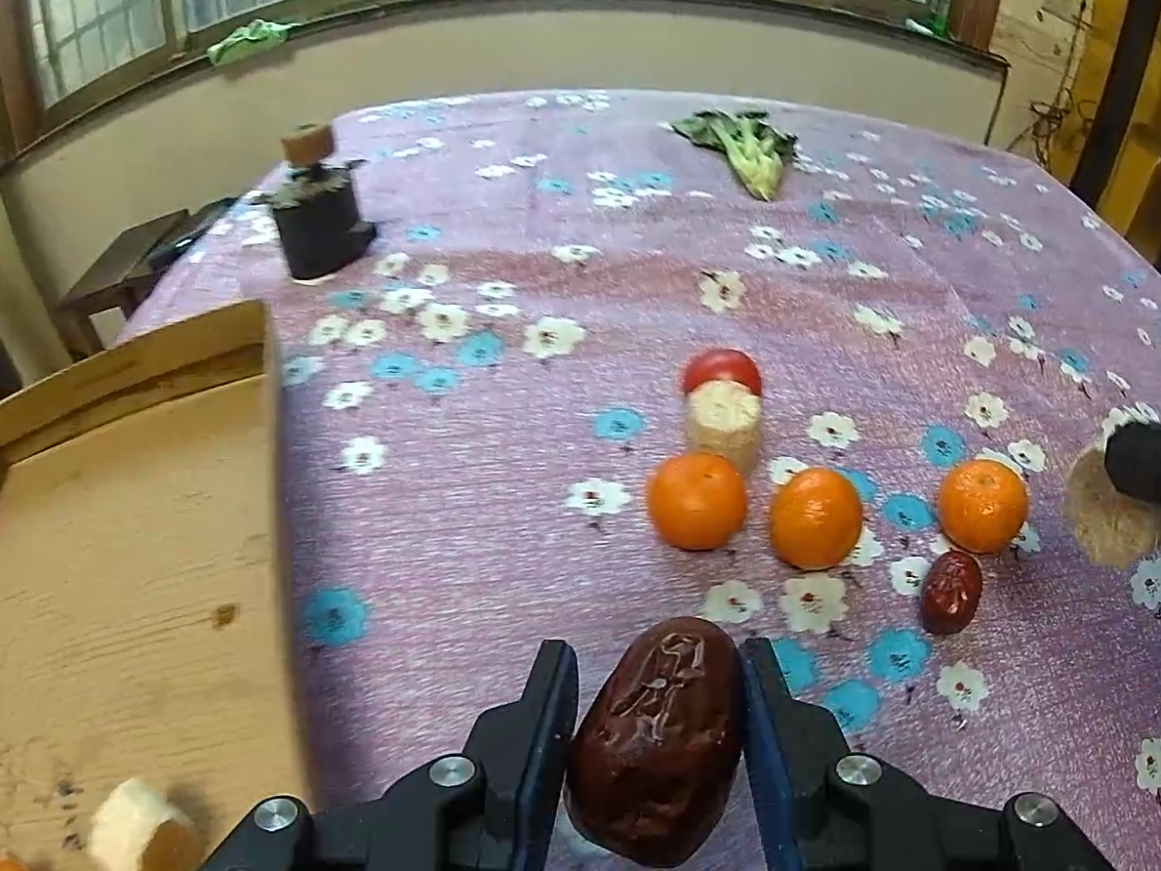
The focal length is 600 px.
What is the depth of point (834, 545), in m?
0.190
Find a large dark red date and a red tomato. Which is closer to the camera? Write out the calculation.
Large dark red date: at (657, 741), depth ≈ 9.5 cm
Red tomato: at (723, 370), depth ≈ 23.1 cm
Comparison: 9.5 < 23.1
Closer: large dark red date
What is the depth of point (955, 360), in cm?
27.2
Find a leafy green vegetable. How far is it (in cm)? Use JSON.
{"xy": [742, 145], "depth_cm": 41.7}
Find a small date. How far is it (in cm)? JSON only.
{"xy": [952, 592], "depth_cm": 18.1}
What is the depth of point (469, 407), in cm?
24.4
